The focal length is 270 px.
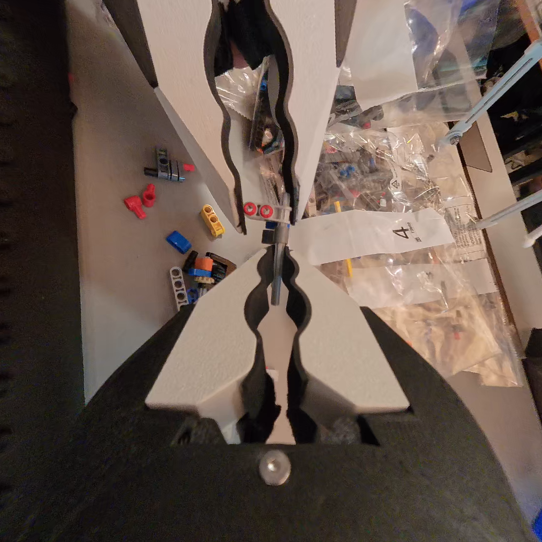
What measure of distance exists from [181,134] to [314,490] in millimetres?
124

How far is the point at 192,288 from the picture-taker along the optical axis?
185 mm

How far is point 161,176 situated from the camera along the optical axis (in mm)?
192

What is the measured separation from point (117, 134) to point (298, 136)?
143 millimetres

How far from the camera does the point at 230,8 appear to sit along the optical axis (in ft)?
0.39

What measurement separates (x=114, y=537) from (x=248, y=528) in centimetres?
2.0

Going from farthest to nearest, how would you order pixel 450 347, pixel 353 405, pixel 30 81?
pixel 450 347 > pixel 30 81 > pixel 353 405

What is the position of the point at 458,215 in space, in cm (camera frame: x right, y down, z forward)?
(23.2, -6.8, 33.0)

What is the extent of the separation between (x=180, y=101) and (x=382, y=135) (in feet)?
0.84

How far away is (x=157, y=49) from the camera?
0.10 m

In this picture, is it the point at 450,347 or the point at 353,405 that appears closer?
the point at 353,405

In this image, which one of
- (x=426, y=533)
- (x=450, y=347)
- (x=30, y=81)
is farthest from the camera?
(x=450, y=347)

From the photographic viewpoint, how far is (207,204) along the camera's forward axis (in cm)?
20.9

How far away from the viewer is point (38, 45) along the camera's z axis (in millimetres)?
164

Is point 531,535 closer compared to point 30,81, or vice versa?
point 531,535

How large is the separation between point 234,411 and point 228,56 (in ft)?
0.48

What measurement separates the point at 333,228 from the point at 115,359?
0.591 ft

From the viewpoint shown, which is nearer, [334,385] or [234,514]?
[234,514]

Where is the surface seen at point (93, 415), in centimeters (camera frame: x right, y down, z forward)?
(-4.0, 3.3, 6.1)

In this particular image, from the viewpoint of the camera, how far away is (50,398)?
0.411ft

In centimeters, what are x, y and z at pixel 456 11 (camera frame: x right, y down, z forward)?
(11.3, -15.8, 16.7)

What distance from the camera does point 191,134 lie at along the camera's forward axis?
0.11 meters

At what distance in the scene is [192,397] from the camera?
6.4 cm
